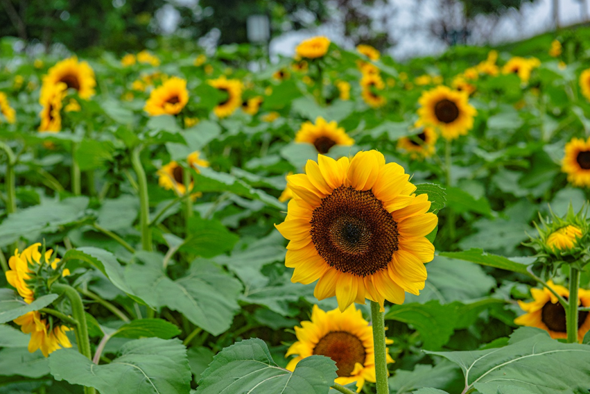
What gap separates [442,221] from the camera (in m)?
2.66

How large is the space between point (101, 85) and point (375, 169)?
140 inches

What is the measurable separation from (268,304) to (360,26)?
12549 mm

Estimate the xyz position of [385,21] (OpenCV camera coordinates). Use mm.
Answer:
(2642, -5092, 15970)

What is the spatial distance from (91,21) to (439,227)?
21.5 metres

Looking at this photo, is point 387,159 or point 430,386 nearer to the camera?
point 430,386

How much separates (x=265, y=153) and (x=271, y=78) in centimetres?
85

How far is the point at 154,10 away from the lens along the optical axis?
25266 millimetres

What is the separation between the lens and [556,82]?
3.63 metres

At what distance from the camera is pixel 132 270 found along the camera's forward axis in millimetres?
1431

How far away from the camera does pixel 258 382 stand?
90 centimetres

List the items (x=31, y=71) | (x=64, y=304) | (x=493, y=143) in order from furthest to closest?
(x=31, y=71), (x=493, y=143), (x=64, y=304)

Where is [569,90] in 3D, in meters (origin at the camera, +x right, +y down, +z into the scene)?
(1.68, -0.65, 3.37)

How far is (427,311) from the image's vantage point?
1.38m

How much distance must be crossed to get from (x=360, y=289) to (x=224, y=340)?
2.99ft

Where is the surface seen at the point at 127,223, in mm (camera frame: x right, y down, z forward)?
(-572, 91, 1876)

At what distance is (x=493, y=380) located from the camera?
95 centimetres

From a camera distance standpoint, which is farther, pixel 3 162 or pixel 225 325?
pixel 3 162

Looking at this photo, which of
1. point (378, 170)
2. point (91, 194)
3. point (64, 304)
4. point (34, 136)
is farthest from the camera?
point (91, 194)

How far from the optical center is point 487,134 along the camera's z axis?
3449 mm

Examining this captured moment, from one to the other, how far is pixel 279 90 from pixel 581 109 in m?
1.54

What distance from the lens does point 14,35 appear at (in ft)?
67.0
